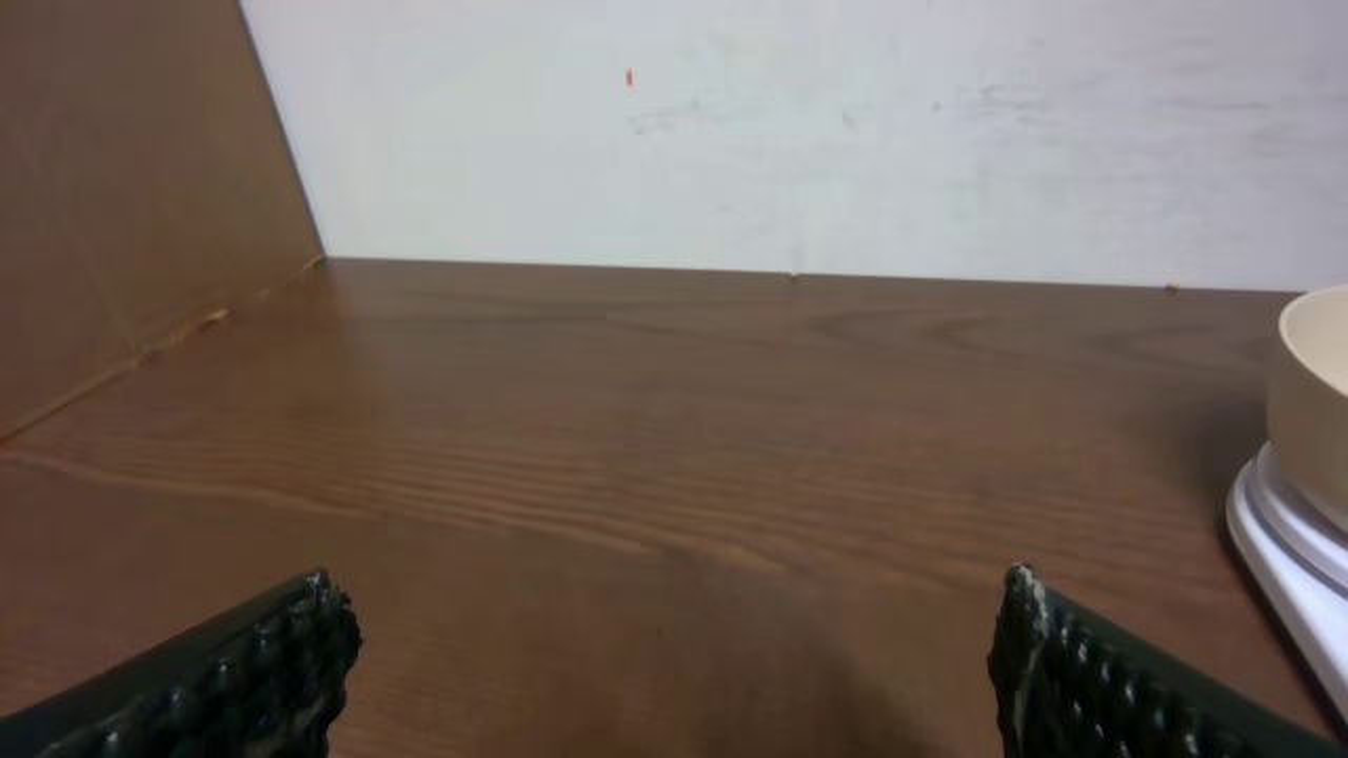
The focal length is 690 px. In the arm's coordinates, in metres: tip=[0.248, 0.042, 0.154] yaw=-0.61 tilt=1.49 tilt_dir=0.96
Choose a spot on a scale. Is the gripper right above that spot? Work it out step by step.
Scale: pixel (1290, 540)
Spot straight below the gripper: below the image
Gap right in the image ≈ 0.240 m
Gap up in the image ≈ 0.137 m
Image right, in the arm's axes = (cos(yaw), sin(yaw)) = (cos(-0.61), sin(-0.61)) = (0.820, -0.573)
Image up, in the arm's axes = (-sin(yaw), cos(yaw)) = (0.573, 0.820)
Move = gap right · image right + gap up · image up = 0.240 · (0.820, -0.573) + 0.137 · (0.573, 0.820) = (0.275, -0.025) m
Goal = tip + move = (0.248, 0.042) + (0.275, -0.025) = (0.523, 0.017) m
Length of the move = √(0.275² + (-0.025)²) = 0.276 m
Lined up (within 0.02 m)? 0.276 ≥ 0.02, so no
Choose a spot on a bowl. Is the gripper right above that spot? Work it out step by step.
Bowl: pixel (1309, 388)
Spot straight below the gripper: below the image
Gap right in the image ≈ 0.228 m
Gap up in the image ≈ 0.148 m
Image right, in the arm's axes = (cos(yaw), sin(yaw)) = (cos(-0.61), sin(-0.61)) = (0.820, -0.573)
Image up, in the arm's axes = (-sin(yaw), cos(yaw)) = (0.573, 0.820)
Move = gap right · image right + gap up · image up = 0.228 · (0.820, -0.573) + 0.148 · (0.573, 0.820) = (0.272, -0.009) m
Goal = tip + move = (0.248, 0.042) + (0.272, -0.009) = (0.520, 0.033) m
Length of the move = √(0.272² + (-0.009)²) = 0.272 m
Lined up (within 0.02 m)? 0.272 ≥ 0.02, so no
